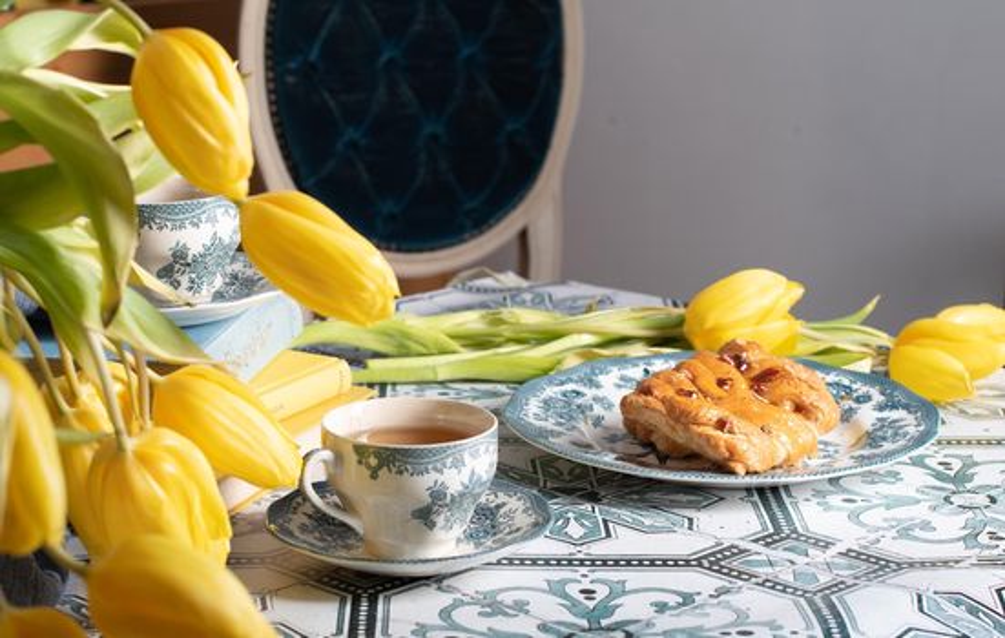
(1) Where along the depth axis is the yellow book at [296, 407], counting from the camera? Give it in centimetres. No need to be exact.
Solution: 135 cm.
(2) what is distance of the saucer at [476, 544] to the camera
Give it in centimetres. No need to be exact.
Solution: 118 cm.
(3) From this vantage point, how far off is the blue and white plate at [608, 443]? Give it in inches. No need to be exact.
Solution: 53 in.
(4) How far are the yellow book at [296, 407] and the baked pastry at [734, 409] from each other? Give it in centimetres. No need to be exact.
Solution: 26 cm.
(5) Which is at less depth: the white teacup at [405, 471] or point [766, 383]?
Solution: The white teacup at [405, 471].
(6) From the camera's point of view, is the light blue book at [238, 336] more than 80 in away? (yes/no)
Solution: No.
